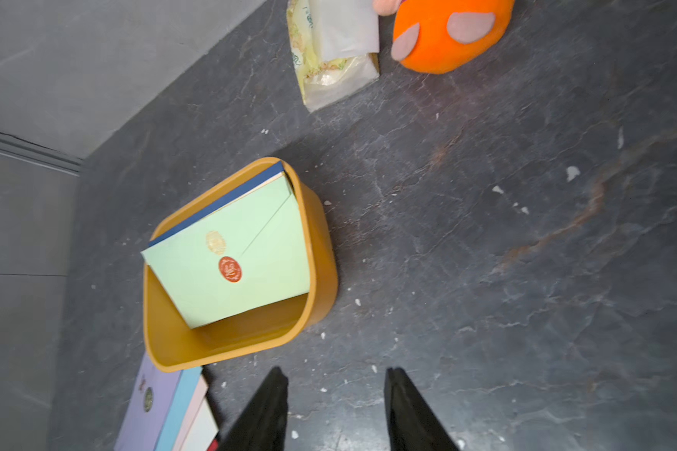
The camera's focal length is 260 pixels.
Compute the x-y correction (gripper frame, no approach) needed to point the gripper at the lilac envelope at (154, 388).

28.1 cm left / 28.3 cm down

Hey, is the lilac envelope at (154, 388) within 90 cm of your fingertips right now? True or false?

true

